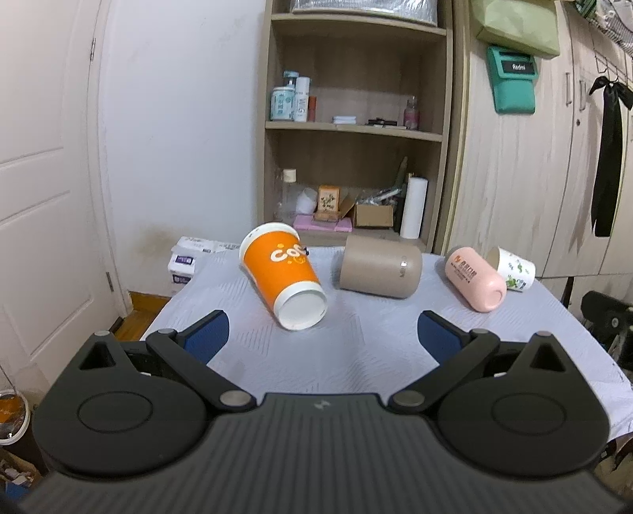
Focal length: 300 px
Quick sanity check: the surface at (446,236) more than 200 centimeters out from the camera? Answer yes or no.
No
please estimate depth for the tan cup
Don't guess: give 'can't see it' if it isn't shown.
Approx. 36.2 centimeters
From the camera, how far is the surface at (96,138)?
Approx. 96.0 centimeters
Check whether the camera can see a white-clothed table. Answer yes or no.
Yes
At which pixel can you see a pink cup, and how far away, in centimetres? Don't guess: give 'can't see it' if it isn't shown.
(475,283), 35.3 centimeters
